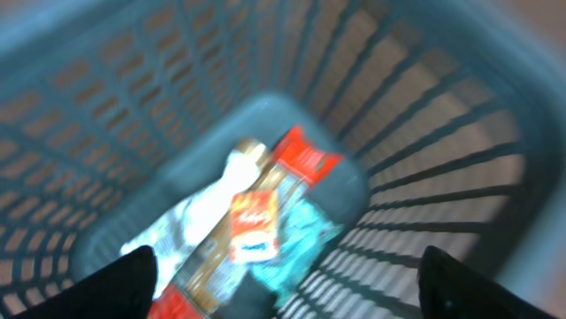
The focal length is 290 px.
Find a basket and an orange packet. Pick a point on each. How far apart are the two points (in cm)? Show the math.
Basket: pixel (142, 81), depth ≈ 23.9 cm
Orange packet: pixel (254, 245), depth ≈ 32.8 cm
Difference across the image ≈ 18.3 cm
Depth difference = 32.8 - 23.9 = 8.9 cm
Straight-line distance = √(difference across the image² + depth difference²) = √(18.3² + 8.9²) = 20.3 cm
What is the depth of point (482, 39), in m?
0.20
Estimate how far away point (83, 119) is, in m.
0.22
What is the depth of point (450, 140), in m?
0.26
